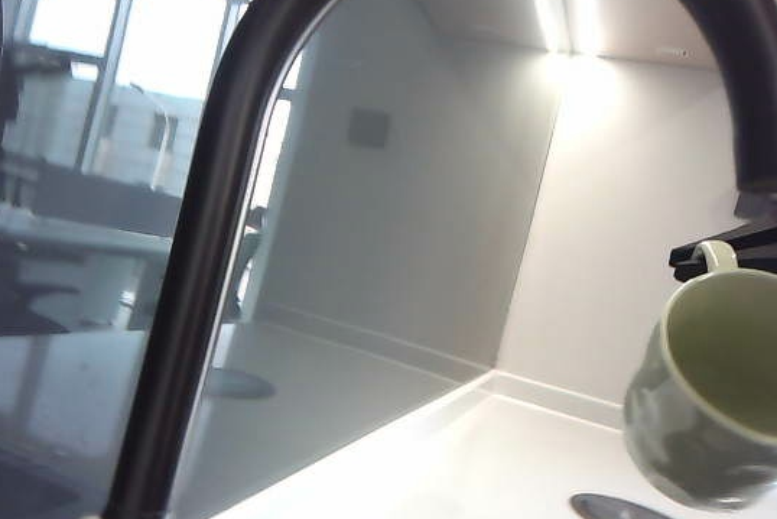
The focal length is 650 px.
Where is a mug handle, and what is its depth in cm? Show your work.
Position in the image: (719, 256)
Edge pixels: (692, 256), (735, 256)
Span in pixels = 735 − 692 = 43 px
Actual span ≈ 2.4 cm
Depth = focal length × actual span / span in pixels = 650 × 2.4 / 43 = 36.3 cm
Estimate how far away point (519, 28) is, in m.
0.964
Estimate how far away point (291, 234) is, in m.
0.501
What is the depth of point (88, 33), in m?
0.296
